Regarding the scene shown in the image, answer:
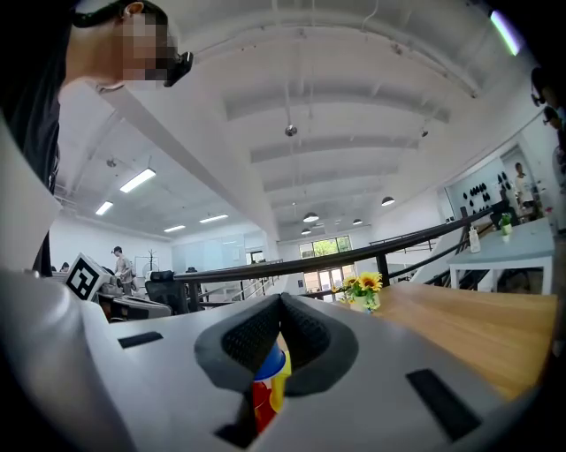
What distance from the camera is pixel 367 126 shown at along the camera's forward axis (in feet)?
8.31

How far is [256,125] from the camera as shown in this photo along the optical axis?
93.56 inches

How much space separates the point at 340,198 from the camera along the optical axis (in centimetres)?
548.4

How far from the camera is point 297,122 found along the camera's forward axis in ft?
7.96

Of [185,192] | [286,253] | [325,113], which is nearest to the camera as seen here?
[325,113]

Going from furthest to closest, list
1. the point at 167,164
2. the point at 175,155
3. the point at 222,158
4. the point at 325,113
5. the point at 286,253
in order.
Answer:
the point at 286,253
the point at 167,164
the point at 325,113
the point at 222,158
the point at 175,155

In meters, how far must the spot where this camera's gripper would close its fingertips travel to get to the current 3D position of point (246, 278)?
0.82

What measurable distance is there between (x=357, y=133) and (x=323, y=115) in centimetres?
123.1

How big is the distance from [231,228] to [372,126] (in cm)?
623.2

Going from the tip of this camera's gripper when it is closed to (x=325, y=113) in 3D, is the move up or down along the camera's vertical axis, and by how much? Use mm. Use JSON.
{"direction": "up", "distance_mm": 2540}

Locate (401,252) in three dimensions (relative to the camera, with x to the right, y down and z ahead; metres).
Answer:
(4.983, 0.951, 4.450)

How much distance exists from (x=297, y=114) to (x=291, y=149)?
90.2 cm

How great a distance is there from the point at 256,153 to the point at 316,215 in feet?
8.44

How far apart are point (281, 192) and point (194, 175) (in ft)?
12.59

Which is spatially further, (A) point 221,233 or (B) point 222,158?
(A) point 221,233

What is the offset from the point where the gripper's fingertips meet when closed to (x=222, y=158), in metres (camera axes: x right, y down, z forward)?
(-0.894, -1.147, 1.686)

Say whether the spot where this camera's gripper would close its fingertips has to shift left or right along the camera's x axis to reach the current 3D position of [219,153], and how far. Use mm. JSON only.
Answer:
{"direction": "left", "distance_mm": 910}

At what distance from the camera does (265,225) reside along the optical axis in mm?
4523

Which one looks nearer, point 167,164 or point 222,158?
point 222,158

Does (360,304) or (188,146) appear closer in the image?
(360,304)

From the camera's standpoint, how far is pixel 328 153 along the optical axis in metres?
3.42

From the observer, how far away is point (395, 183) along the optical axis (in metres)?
4.40

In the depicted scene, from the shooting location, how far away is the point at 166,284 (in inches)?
59.60

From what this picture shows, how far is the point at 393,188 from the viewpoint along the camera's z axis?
180.67 inches

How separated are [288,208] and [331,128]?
3825 mm

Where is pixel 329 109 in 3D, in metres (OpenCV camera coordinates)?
(0.987, -2.514, 2.114)

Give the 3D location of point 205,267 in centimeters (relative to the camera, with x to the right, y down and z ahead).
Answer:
(-318.0, 158.2, 504.9)
